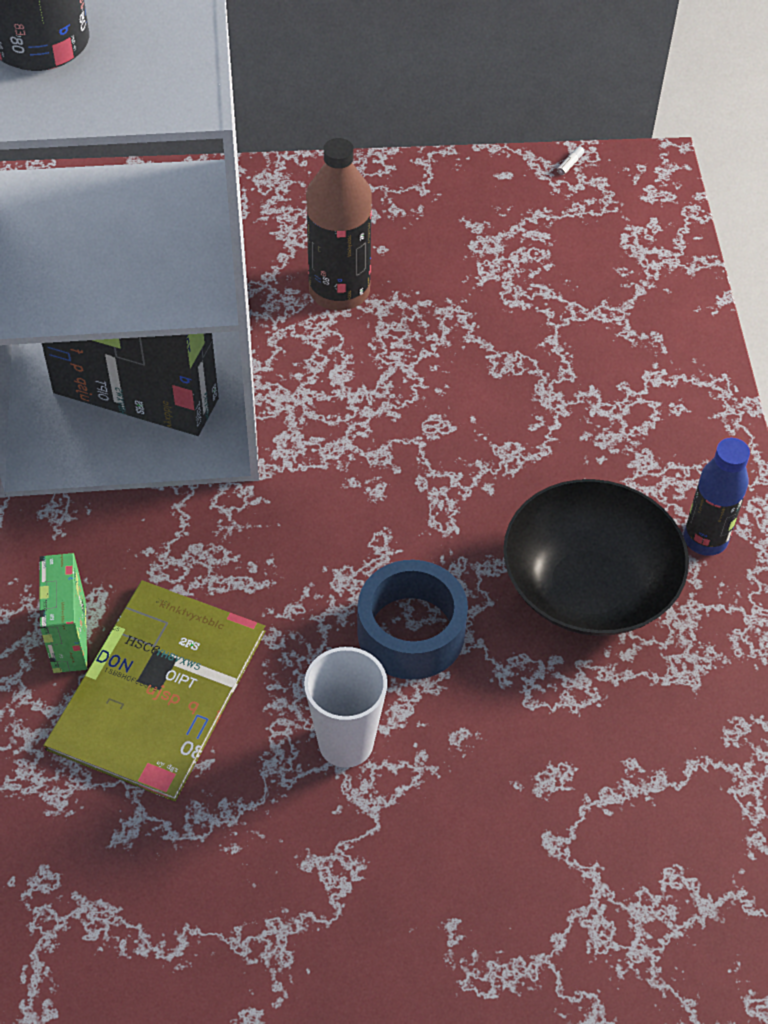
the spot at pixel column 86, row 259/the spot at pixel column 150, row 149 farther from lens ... The spot at pixel column 150, row 149
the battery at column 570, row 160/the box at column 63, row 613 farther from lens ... The battery
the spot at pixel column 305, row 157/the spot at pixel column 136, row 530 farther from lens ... The spot at pixel column 305, row 157
